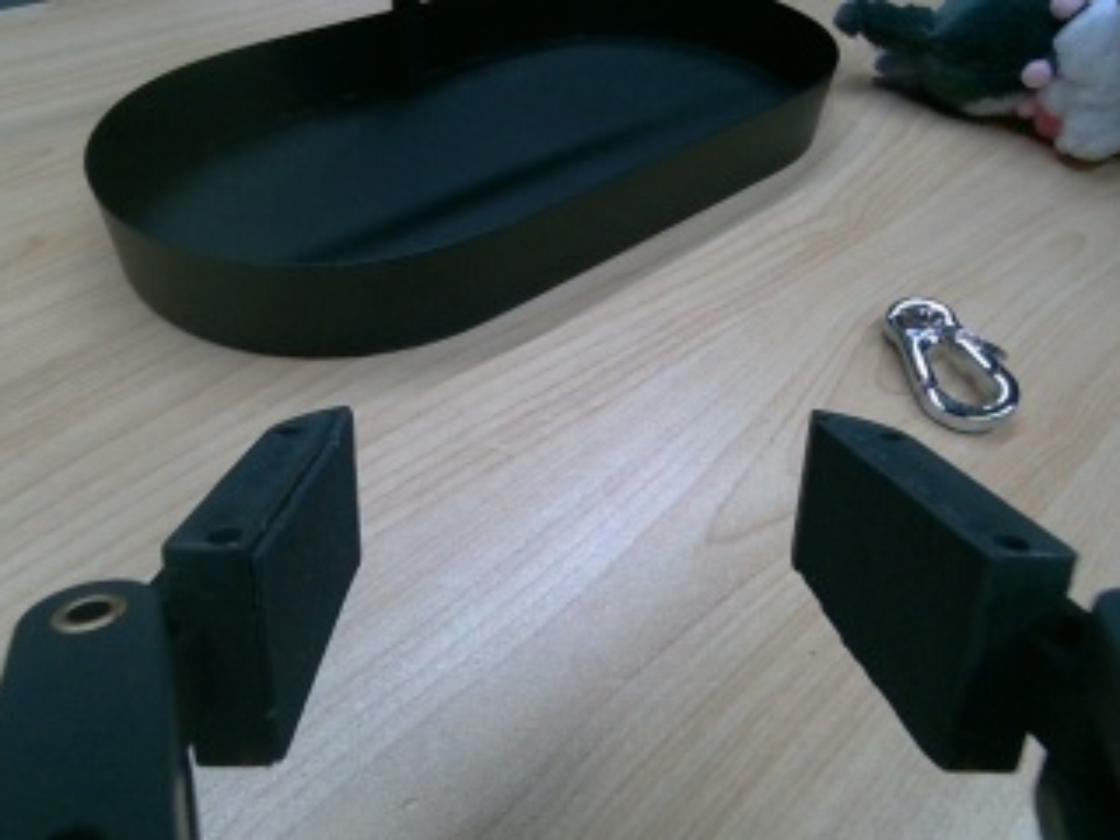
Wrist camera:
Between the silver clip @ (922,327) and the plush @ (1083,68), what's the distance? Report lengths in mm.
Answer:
170 mm
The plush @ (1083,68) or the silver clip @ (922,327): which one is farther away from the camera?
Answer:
the plush
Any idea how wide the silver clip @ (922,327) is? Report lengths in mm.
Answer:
22 mm
